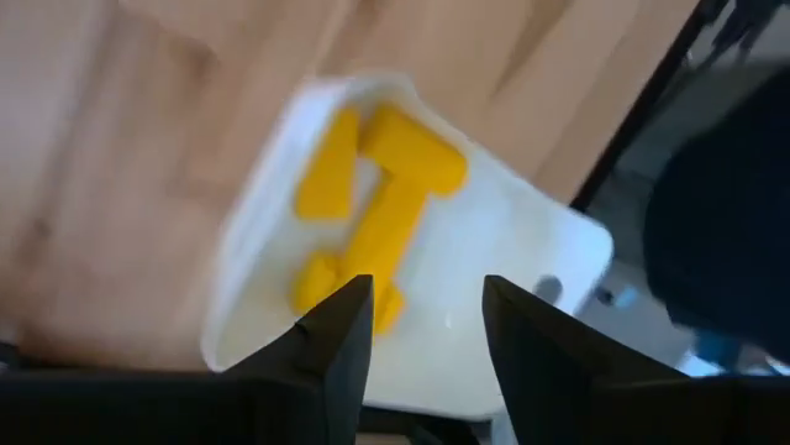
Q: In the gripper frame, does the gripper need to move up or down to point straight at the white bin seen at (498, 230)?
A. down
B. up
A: A.
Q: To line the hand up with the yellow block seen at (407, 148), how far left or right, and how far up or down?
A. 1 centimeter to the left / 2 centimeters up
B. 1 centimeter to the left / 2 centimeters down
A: A.
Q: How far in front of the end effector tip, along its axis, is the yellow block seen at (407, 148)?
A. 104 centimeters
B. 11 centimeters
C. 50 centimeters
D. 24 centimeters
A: B.
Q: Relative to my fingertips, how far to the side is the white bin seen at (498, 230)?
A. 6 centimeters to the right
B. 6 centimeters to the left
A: A.
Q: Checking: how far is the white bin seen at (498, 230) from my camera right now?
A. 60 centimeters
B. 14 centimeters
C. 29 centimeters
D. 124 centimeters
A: C.
